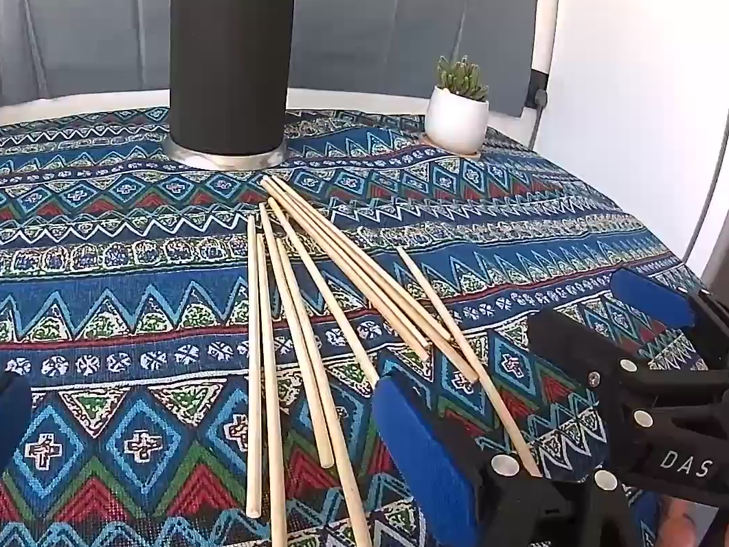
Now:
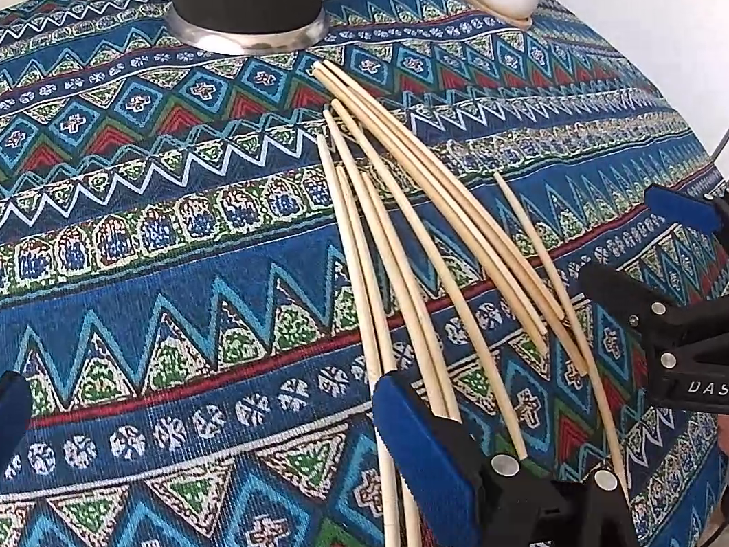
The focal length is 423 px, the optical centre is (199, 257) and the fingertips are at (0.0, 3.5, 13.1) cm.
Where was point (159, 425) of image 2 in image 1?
[81, 358]
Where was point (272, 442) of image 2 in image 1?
[162, 382]
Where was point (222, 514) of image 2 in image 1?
[110, 423]
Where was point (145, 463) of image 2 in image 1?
[62, 380]
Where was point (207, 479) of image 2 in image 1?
[106, 397]
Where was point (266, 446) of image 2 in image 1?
[157, 383]
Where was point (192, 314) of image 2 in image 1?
[126, 302]
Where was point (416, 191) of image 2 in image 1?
[320, 254]
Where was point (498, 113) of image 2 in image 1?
[415, 212]
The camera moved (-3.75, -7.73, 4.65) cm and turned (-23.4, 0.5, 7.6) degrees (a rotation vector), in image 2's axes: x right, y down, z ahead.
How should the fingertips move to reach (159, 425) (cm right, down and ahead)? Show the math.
Same point in image 1: (81, 358)
Lens distortion: small
Corrected for the turn = (81, 358) rotated by (23.4, -0.5, -7.6) degrees = (82, 198)
Disparity in y = 198 − 425 = -227 px
Pixels from centre = 198 − 257 = -59 px
Depth = (focal length × move down − pixels from centre × move ahead) ÷ disparity = (423 × (-7.73) − (-59) × 4.65) ÷ (-227) = (-3269.79 − (-274.35)) ÷ (-227) = -2995.44 ÷ (-227) = 13.2 cm
Right of the camera ≈ -1.3 cm
Down from the camera ≈ 5.5 cm
From the fingertips = (right, down, depth) − fingertips = (-1.3, 5.5, 13.2) − (0.0, 3.5, 13.1) = (-1.3, 2.0, 0.1) cm
Is that point where the fingertips would close? no
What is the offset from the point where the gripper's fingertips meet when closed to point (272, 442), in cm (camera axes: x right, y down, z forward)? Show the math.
Same point in image 1: (162, 382)
Lens distortion: significant, but it mostly cancels in the depth
Corrected for the turn = (162, 382) rotated by (23.4, -0.5, -7.6) degrees = (165, 210)
Disparity in y = 210 − 442 = -232 px
Pixels from centre = 210 − 257 = -47 px
Depth = (focal length × move down − pixels from centre × move ahead) ÷ disparity = (423 × (-7.73) − (-47) × 4.65) ÷ (-232) = (-3269.79 − (-218.55)) ÷ (-232) = -3051.24 ÷ (-232) = 13.2 cm
Right of the camera ≈ 2.4 cm
Down from the camera ≈ 6.2 cm
From the fingertips = (right, down, depth) − fingertips = (2.4, 6.2, 13.2) − (0.0, 3.5, 13.1) = (2.4, 2.7, 0.1) cm
Is that point where the fingertips would close? no
